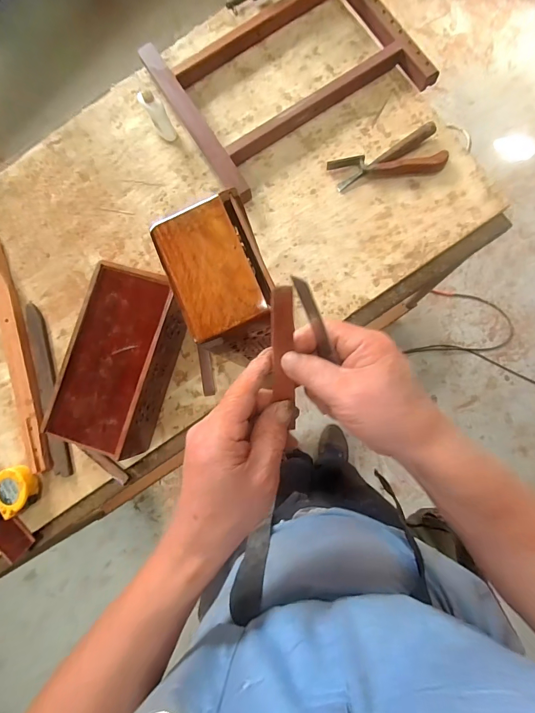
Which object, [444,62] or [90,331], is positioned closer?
[90,331]

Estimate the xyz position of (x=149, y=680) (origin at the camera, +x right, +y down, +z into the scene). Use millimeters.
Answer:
(-81, 224, 251)

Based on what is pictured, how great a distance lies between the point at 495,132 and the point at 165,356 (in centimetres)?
152.9

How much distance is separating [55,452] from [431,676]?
1.903 ft

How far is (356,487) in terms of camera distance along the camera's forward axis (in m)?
0.675

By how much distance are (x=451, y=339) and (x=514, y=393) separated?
0.269 metres

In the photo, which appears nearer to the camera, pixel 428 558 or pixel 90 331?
pixel 428 558

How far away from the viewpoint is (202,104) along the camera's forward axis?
64.7 cm

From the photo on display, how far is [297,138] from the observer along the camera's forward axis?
62.2 cm

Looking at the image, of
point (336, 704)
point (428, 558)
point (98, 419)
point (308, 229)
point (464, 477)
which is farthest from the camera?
point (308, 229)

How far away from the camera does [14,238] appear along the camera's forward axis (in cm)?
66.1

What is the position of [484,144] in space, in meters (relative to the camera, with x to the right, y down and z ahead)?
(0.807, -0.788, 1.356)

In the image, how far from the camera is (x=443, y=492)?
0.262 meters

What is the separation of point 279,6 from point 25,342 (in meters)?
0.729

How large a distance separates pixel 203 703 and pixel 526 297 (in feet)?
4.817

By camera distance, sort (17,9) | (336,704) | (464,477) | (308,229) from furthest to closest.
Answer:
(17,9)
(308,229)
(464,477)
(336,704)

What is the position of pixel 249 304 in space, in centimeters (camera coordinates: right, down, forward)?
(-1.6, -4.6, 32.3)

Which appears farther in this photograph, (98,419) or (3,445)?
(3,445)

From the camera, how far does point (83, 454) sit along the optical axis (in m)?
0.593

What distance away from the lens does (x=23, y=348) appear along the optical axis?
61.5cm

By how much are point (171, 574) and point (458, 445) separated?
21.5 centimetres

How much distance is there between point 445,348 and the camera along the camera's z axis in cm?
127.5

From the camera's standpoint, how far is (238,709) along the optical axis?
207 millimetres
